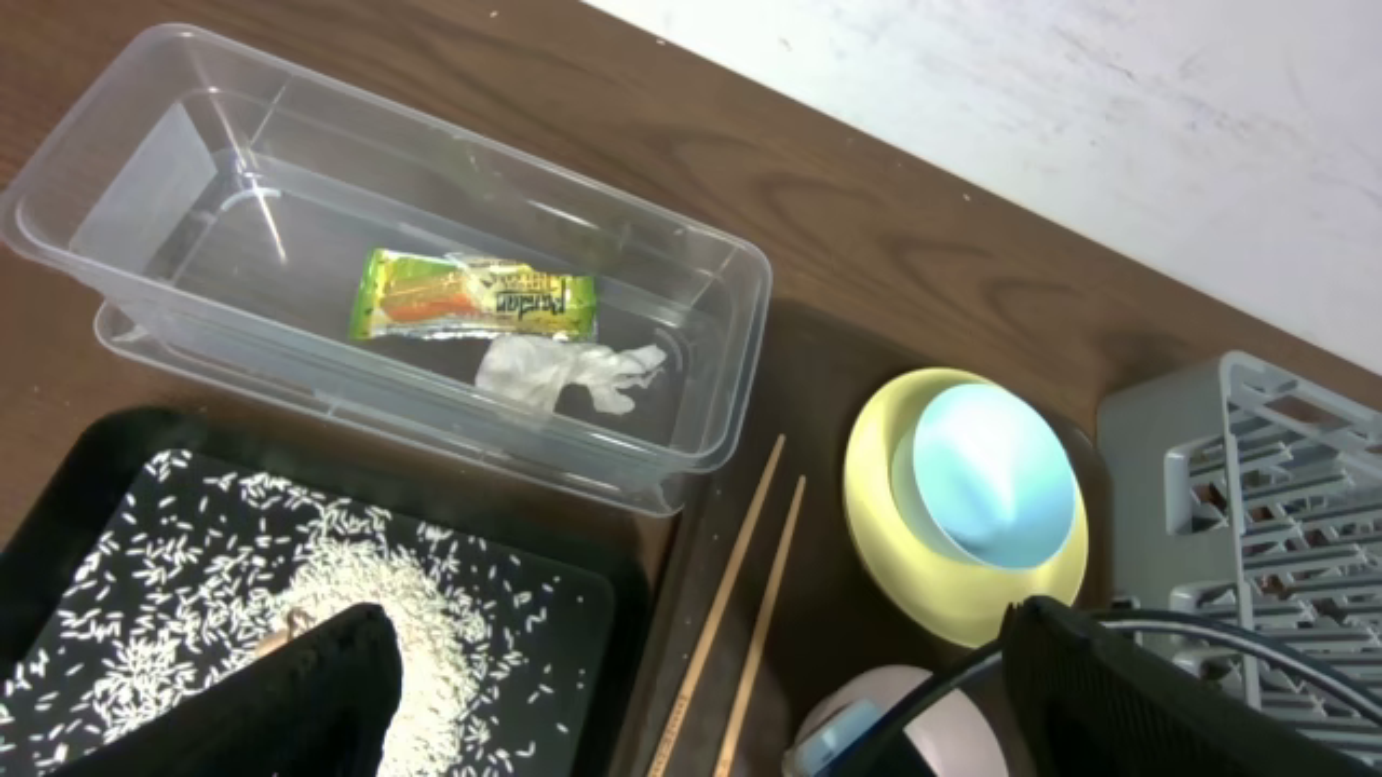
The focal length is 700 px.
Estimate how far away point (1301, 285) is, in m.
0.605
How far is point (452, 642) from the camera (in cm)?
35.6
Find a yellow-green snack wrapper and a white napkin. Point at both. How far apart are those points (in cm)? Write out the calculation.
Yellow-green snack wrapper: pixel (458, 294), depth ≈ 40.8 cm
White napkin: pixel (530, 365), depth ≈ 39.0 cm
Offset in the image plane ≈ 6.3 cm
Depth offset = 40.8 − 39.0 = 1.8 cm
Total distance = √(offset in the image plane² + depth offset²) = √(6.3² + 1.8²) = 6.6 cm
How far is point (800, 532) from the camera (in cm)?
43.3
